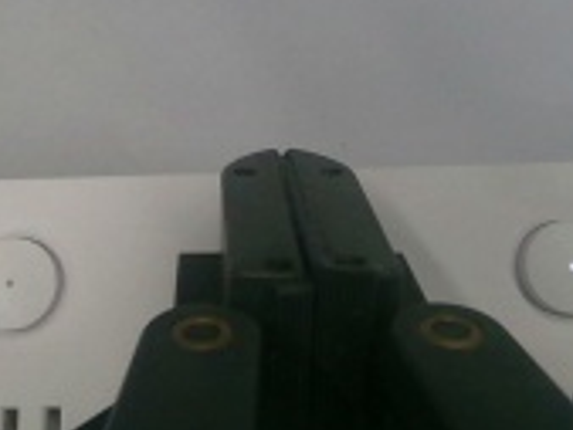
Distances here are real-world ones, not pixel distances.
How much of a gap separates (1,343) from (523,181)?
8.4 cm

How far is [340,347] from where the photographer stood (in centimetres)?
7.3

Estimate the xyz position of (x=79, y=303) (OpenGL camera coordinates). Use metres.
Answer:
(-0.032, -0.013, -0.111)

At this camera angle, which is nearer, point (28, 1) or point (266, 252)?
point (266, 252)

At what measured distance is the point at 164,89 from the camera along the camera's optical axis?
148 millimetres

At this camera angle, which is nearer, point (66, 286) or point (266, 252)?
point (266, 252)

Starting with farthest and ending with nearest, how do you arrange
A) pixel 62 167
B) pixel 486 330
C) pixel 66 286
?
pixel 62 167 → pixel 66 286 → pixel 486 330

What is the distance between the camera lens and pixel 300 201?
0.09 metres

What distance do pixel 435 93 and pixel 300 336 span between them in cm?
9.4

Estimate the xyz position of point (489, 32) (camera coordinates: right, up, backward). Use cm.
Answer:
(4.2, 3.8, -15.6)

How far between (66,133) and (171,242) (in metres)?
0.05

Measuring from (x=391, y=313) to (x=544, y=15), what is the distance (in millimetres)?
108

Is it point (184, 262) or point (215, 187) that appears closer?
point (184, 262)

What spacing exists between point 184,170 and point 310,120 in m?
0.03

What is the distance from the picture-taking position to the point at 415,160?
151 millimetres

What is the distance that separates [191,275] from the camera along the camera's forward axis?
0.284 ft

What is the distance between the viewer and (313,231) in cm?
7.8

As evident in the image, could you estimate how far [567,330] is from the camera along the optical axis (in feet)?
0.38

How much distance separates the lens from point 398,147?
15.1 centimetres

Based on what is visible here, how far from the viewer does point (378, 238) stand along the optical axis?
0.08 meters

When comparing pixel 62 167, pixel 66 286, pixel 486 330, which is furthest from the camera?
pixel 62 167

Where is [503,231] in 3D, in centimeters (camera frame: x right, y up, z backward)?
(3.3, -0.2, -11.8)
